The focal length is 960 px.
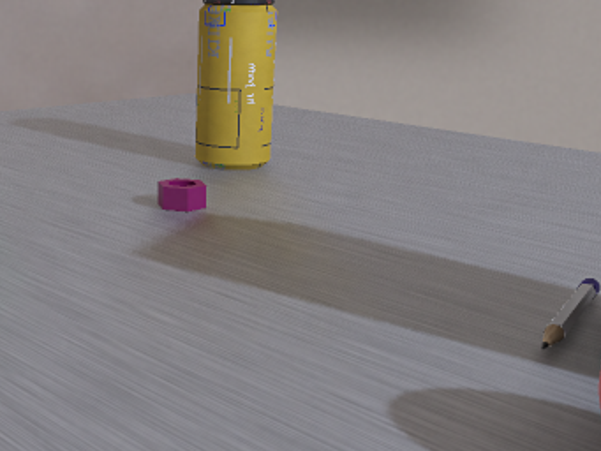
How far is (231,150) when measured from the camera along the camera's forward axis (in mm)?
825

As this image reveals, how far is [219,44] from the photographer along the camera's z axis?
0.806 m

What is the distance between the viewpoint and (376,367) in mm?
428

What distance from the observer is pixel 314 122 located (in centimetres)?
112.5
